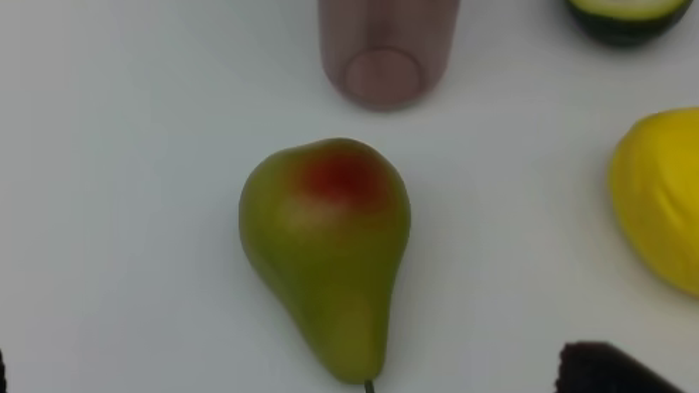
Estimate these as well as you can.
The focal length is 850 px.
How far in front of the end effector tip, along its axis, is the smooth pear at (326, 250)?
The smooth pear at (326, 250): 19.1 centimeters.
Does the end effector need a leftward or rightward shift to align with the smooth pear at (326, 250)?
Right.
